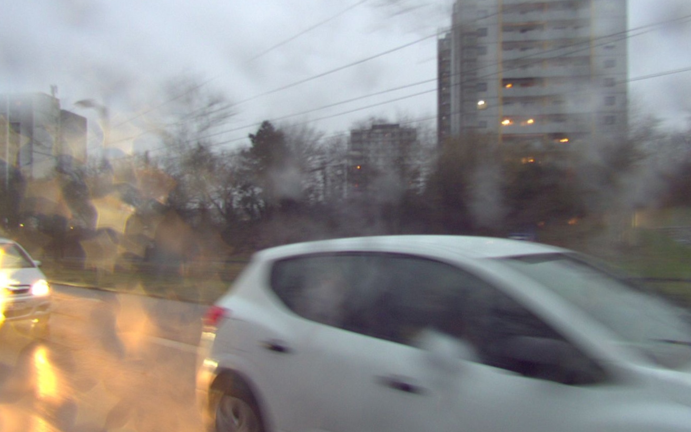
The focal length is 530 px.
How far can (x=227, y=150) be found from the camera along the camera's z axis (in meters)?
14.6

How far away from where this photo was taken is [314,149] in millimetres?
50338

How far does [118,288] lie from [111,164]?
3212 cm

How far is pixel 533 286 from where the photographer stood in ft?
10.1

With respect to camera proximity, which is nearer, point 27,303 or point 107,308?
point 27,303

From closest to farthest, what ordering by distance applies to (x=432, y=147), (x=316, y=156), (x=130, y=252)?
(x=432, y=147) → (x=316, y=156) → (x=130, y=252)

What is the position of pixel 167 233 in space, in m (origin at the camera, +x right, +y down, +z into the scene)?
(-23.40, 2.25, 69.62)

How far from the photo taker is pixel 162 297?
45.4 feet

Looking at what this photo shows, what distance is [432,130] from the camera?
2367 centimetres

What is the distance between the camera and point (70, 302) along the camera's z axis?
13623 mm

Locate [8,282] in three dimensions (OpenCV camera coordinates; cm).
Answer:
(-614, 119, 968)

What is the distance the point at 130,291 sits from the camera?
1517 cm

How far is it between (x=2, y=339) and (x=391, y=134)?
35.4 m

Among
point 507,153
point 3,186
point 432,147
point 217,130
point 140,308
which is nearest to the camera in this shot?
point 140,308

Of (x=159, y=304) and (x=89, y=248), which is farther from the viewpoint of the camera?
(x=89, y=248)

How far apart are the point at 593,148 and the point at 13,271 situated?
44.8 m

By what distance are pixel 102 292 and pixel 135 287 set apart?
1.37 meters

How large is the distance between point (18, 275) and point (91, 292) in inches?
270

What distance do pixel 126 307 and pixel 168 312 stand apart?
1427 mm

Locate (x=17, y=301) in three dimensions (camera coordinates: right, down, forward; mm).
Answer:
(-6027, 1520, 9742)

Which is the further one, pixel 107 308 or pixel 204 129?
pixel 204 129

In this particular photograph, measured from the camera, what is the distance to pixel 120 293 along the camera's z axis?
1546 cm

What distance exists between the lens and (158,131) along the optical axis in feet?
49.0
